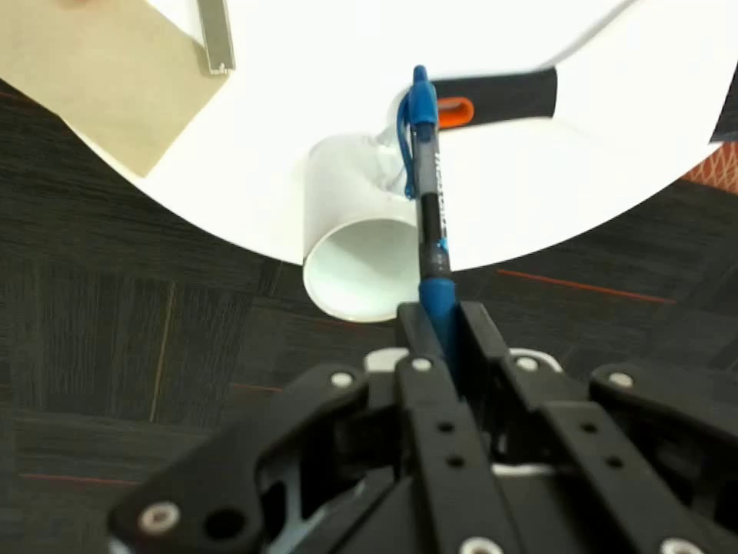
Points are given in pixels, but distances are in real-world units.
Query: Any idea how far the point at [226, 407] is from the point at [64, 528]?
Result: around 1.02 m
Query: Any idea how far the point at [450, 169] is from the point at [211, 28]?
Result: around 0.22 m
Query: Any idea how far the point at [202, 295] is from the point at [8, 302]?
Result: around 0.49 m
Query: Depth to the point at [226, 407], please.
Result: around 1.80 m
